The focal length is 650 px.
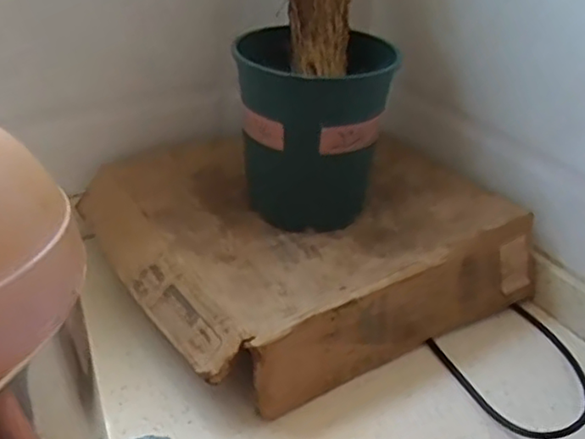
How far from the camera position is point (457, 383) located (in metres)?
0.612

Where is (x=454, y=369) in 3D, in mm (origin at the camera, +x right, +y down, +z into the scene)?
(159, 147, 627)

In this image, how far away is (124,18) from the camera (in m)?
0.714

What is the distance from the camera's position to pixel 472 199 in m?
0.714

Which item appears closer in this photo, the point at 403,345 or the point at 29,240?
the point at 29,240

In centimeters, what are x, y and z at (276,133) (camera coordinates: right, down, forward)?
(-1.5, -8.2, 62.9)

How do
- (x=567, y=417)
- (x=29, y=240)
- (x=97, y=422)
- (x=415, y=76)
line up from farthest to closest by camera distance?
1. (x=415, y=76)
2. (x=567, y=417)
3. (x=97, y=422)
4. (x=29, y=240)

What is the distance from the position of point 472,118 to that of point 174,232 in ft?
1.199

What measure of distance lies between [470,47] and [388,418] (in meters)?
0.420

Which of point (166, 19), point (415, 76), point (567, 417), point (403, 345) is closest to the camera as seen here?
point (567, 417)

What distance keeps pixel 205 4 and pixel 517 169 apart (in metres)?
0.395

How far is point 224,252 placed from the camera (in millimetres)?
652

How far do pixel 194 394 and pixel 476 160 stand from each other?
0.425m

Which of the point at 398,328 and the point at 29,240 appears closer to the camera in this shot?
the point at 29,240

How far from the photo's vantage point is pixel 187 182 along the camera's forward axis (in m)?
0.744

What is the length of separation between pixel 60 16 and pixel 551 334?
60.4 centimetres

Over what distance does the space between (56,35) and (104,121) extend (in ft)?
0.335

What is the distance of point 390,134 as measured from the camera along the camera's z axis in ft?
2.860

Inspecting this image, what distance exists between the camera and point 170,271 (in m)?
0.617

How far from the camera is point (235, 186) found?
0.748 m

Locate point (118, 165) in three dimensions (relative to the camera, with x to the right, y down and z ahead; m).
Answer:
(-0.197, -0.060, 0.744)

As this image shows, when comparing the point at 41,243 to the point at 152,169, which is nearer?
the point at 41,243

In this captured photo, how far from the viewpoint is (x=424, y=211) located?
714mm
